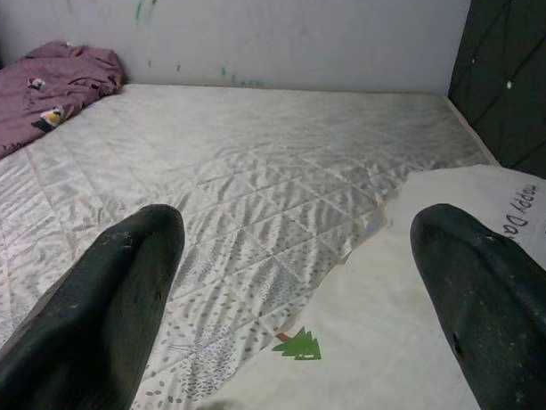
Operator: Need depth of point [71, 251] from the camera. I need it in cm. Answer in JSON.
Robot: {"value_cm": 63.7}
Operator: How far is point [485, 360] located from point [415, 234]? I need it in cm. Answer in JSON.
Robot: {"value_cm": 3.7}
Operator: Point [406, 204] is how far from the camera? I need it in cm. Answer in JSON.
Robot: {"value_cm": 52.8}
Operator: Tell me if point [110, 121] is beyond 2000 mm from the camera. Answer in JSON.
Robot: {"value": false}
